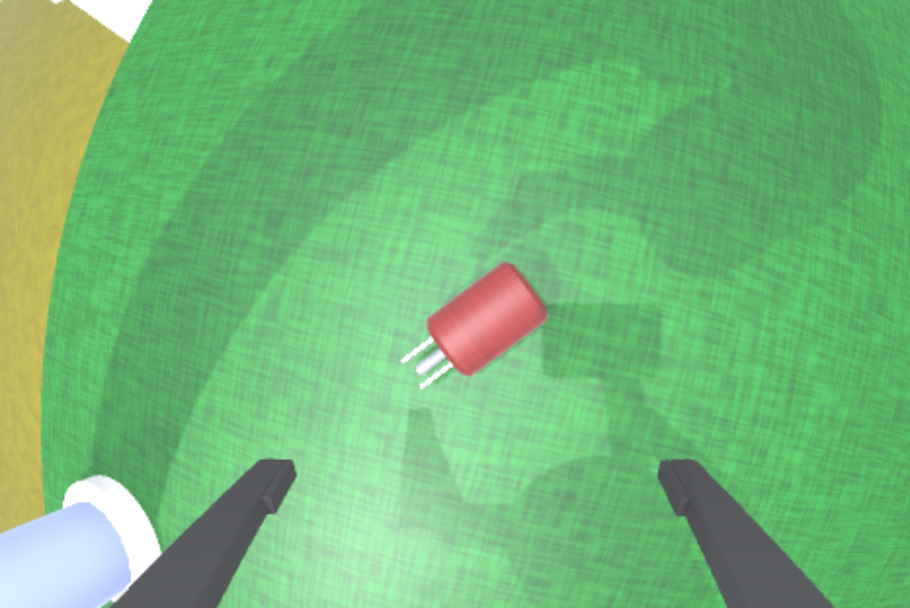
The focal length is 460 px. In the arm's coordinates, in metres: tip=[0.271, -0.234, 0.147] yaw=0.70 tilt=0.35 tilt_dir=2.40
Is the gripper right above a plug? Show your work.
Plug: at (481, 323)
Going straight down, the gripper lands at: (493, 402)
Error right in the image: about -0.004 m
Error up in the image: about 0.034 m
Image right, in the arm's axes = (cos(yaw), sin(yaw)) = (cos(0.70), sin(0.70)) = (0.765, 0.644)
Image up, in the arm's axes = (-sin(yaw), cos(yaw)) = (-0.644, 0.765)
Move = error right * image right + error up * image up = -0.004 * (0.765, 0.644) + 0.034 * (-0.644, 0.765) = (-0.025, 0.023) m
Goal = tip + move = (0.271, -0.234) + (-0.025, 0.023) = (0.246, -0.211) m
Length of the move = sqrt((-0.025)^2 + 0.023^2) = 0.034 m
Lined up (within 0.02 m)? 0.034 >= 0.02, so no
